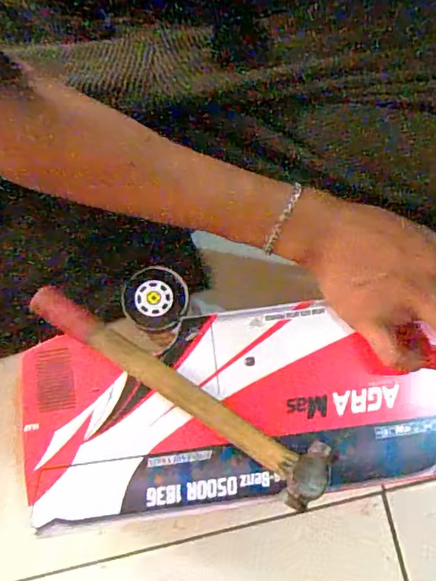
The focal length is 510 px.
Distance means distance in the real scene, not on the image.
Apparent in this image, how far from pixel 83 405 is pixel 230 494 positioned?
0.12m

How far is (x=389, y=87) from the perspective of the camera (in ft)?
1.36

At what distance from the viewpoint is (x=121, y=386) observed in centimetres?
37.0

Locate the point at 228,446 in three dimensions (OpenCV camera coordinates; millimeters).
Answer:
(8, 110, 353)

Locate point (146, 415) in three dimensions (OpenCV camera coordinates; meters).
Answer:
(-0.050, 0.089, 0.363)

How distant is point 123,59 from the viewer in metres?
0.40

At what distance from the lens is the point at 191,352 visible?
1.218 feet

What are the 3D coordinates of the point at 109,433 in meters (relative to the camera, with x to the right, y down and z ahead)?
(-0.075, 0.100, 0.360)

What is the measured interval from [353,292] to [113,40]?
261 mm

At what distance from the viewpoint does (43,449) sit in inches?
14.25

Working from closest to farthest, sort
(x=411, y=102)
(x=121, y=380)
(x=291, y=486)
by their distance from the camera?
1. (x=291, y=486)
2. (x=121, y=380)
3. (x=411, y=102)

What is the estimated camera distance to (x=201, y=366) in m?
0.37

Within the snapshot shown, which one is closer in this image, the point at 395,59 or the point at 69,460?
the point at 69,460

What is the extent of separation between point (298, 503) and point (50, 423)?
0.18 metres

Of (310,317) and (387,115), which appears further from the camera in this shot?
(387,115)

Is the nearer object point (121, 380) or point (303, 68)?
point (121, 380)

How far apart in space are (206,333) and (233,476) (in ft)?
0.34

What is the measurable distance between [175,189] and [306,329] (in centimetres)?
14.5

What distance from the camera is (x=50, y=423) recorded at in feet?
1.21

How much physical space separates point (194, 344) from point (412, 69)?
0.939 ft

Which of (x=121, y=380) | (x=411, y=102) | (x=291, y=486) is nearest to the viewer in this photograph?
(x=291, y=486)

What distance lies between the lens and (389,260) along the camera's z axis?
0.35 meters

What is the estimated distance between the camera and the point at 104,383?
37.0 cm
